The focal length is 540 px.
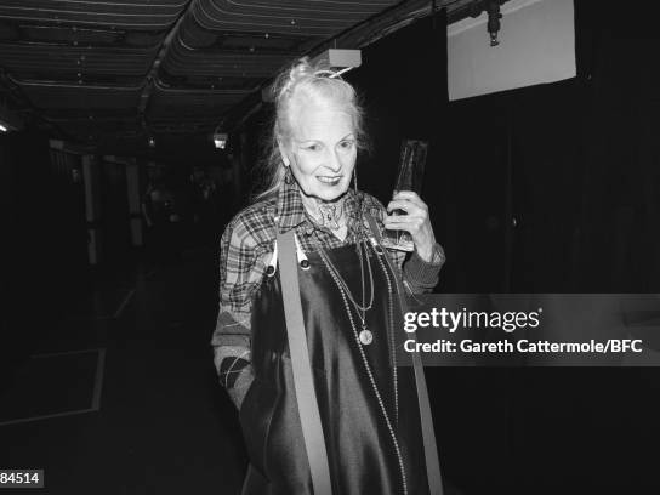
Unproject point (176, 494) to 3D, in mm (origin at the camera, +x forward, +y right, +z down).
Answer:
(3158, -902, 1451)

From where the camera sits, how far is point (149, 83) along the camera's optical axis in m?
5.70

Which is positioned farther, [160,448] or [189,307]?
[189,307]

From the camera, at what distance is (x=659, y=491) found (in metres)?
1.94

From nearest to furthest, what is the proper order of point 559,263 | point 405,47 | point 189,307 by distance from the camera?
point 559,263 → point 405,47 → point 189,307

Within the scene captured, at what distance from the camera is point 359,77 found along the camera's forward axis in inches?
133

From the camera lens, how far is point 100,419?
14.0 feet

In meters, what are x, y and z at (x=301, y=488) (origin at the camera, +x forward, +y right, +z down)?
(1.19, -0.06, 0.53)

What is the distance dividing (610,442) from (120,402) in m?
3.86

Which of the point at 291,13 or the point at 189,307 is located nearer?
the point at 291,13

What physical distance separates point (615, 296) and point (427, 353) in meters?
0.92

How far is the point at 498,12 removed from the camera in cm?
253

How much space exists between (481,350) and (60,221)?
775 cm

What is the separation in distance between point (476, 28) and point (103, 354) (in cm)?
519

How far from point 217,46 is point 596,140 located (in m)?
2.92

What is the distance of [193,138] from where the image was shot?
10839mm

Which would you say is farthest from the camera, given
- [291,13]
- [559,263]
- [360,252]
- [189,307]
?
[189,307]

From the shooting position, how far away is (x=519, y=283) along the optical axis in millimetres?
2504

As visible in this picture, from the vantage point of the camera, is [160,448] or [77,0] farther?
[160,448]

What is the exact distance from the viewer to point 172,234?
51.5 feet

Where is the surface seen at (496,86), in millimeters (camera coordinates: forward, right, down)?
(2785, 857, -826)

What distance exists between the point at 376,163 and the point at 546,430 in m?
1.68

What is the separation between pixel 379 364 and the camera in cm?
130
